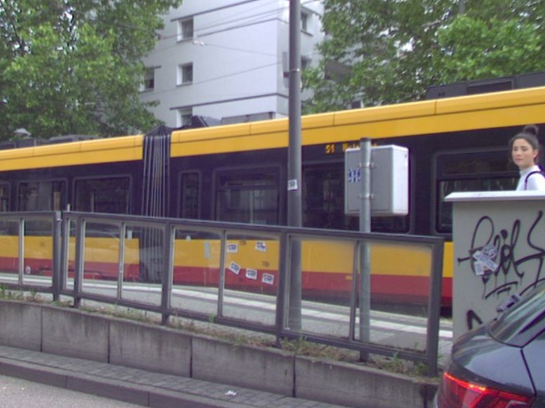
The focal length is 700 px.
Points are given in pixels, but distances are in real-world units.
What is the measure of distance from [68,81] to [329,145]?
30.3 meters

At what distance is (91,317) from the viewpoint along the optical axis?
6.50m

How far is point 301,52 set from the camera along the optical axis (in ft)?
19.1

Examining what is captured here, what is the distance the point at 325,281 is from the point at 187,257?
9.62ft

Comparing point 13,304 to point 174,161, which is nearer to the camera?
point 13,304

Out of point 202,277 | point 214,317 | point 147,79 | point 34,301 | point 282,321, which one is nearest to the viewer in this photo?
point 214,317

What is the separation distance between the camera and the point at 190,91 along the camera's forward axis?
4335 cm

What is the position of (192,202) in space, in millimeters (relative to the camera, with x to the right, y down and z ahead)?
(-1629, -31, 14248)

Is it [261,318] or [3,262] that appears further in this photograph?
[3,262]

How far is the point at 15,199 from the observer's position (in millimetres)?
16300

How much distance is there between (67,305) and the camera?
271 inches

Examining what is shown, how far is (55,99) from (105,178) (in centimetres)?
2274

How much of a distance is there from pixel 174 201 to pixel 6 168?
5.58 meters

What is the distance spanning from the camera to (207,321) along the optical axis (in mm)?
5942

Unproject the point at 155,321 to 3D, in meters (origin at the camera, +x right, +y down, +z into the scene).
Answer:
(-1.07, 1.04, 6.28)

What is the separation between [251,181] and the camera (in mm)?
15596

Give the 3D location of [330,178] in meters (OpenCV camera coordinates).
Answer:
(1.08, -0.47, 13.77)

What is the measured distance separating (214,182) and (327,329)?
23.1ft

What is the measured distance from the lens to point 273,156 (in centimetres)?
1272

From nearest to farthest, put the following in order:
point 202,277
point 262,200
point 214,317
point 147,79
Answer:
point 214,317
point 202,277
point 262,200
point 147,79

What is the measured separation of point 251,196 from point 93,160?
3568 mm

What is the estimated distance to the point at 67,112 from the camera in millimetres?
35838
